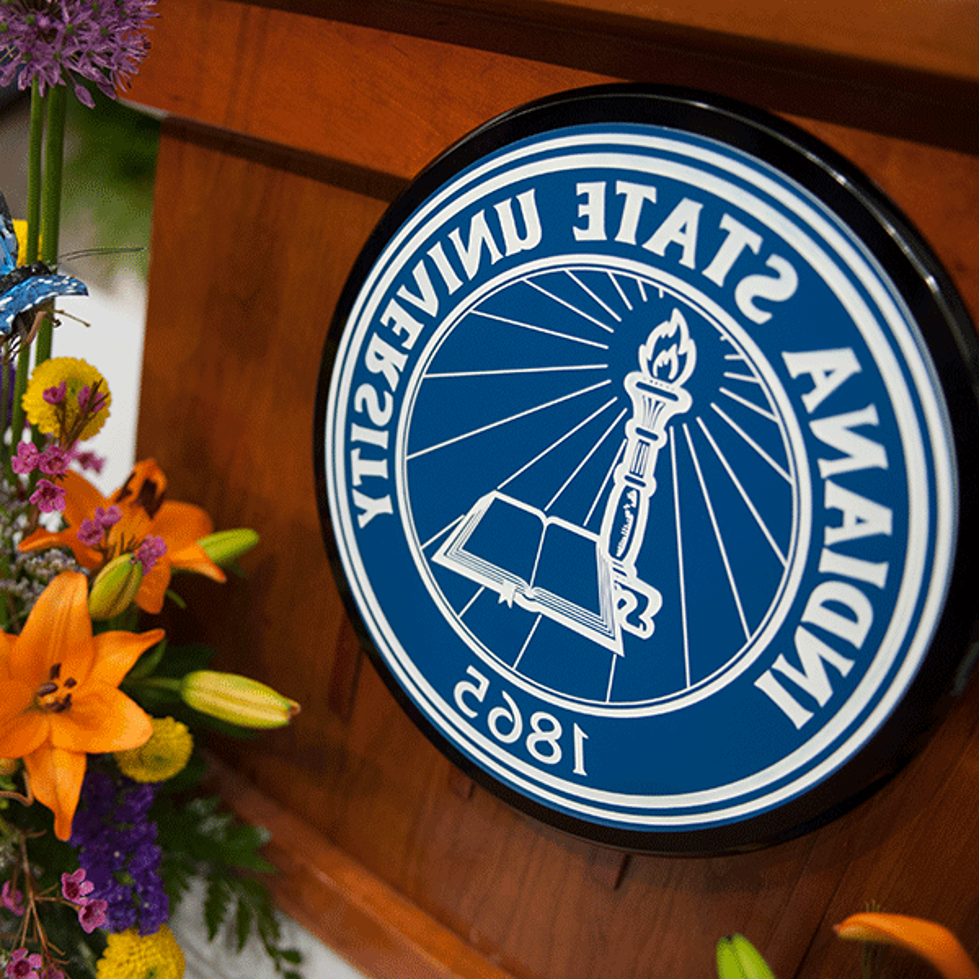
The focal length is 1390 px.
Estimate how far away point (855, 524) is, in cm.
71.1
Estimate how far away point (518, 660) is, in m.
0.830
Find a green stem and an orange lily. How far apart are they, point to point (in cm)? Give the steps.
Green stem: at (51, 196), depth ≈ 80.6 cm
Orange lily: at (134, 529), depth ≈ 90.0 cm
Gap in the image plane ≈ 19.7 cm
Depth gap = 90.0 - 80.6 = 9.4 cm
Distance = √(gap in the image plane² + depth gap²) = √(19.7² + 9.4²) = 21.8 cm
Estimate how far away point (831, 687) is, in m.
0.725
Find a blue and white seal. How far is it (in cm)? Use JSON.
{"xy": [638, 478], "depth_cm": 78.2}
